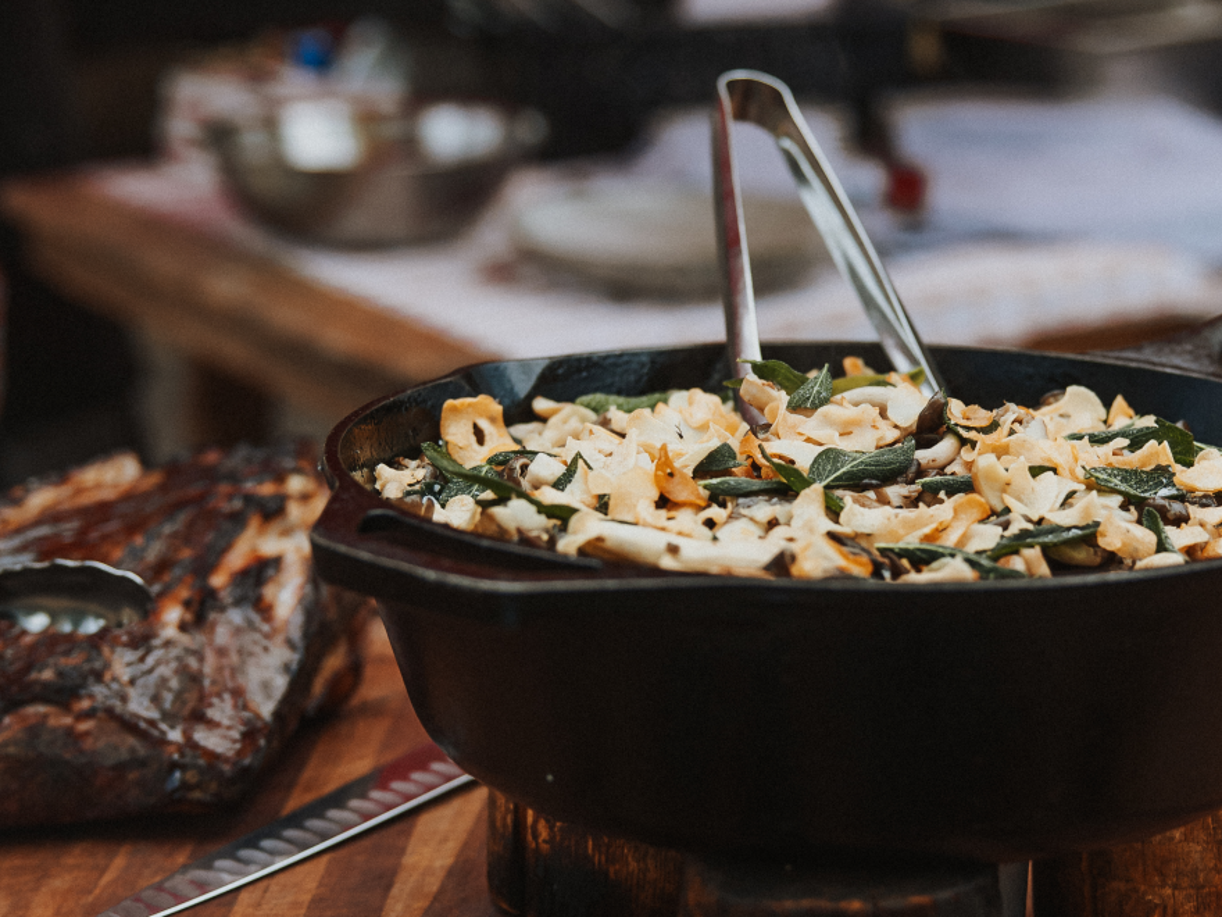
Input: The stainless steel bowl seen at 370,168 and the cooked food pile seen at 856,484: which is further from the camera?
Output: The stainless steel bowl is farther.
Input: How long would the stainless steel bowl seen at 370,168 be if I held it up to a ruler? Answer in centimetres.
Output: 22.9 cm.
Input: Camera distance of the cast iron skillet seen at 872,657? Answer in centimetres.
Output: I'd say 56.1 cm.
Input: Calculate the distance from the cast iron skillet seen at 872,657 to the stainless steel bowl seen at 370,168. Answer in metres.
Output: I get 0.941 m.
